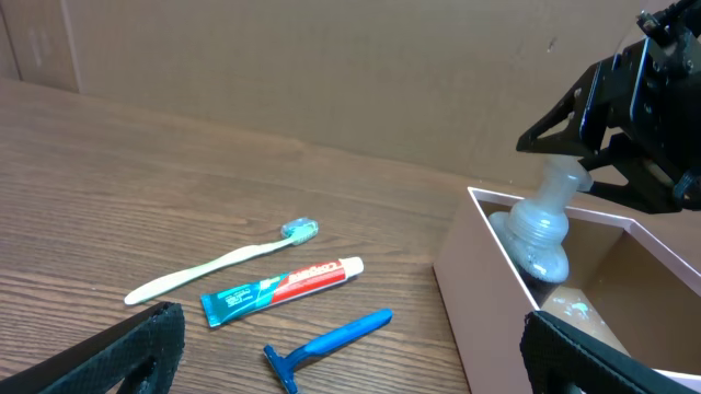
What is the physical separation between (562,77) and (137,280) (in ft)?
1.995

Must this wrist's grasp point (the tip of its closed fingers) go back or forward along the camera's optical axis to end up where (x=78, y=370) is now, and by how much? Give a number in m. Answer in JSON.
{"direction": "back", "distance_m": 0.035}

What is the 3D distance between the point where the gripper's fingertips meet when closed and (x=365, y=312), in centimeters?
23.2

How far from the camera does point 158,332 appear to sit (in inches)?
3.30

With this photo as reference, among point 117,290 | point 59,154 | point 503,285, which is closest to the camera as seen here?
point 503,285

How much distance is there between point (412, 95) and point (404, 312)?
0.355 meters

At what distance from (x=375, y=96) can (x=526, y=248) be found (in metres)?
0.365

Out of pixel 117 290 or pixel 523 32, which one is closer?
pixel 117 290

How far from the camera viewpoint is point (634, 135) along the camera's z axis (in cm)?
19.1

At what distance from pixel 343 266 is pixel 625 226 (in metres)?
0.290

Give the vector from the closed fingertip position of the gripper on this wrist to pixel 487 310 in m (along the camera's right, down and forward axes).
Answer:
(0.103, 0.050, 0.170)

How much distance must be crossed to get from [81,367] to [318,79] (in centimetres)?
53.1

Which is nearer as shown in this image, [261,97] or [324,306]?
[324,306]

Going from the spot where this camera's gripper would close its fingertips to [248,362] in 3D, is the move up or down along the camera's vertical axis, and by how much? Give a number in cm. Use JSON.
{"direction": "down", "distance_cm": 8.4}

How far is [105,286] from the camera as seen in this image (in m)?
0.280

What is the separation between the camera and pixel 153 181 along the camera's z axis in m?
0.416

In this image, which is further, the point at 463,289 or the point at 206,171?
the point at 206,171

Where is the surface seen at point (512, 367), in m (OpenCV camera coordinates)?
(0.102, 0.108, 0.225)

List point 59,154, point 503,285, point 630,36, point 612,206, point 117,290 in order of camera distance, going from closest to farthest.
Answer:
point 503,285 < point 117,290 < point 59,154 < point 630,36 < point 612,206

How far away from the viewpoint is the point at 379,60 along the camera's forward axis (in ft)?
1.740

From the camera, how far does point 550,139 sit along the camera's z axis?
248 mm

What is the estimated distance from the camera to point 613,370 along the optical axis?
63mm

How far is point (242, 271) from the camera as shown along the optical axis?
326 millimetres

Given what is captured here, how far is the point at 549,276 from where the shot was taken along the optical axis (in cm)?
25.8

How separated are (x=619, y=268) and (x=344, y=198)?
1.037 feet

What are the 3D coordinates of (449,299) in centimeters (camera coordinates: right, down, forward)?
(9.2, 9.5, 33.5)

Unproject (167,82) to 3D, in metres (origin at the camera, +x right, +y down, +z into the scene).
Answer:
(-0.292, -0.183, 0.559)
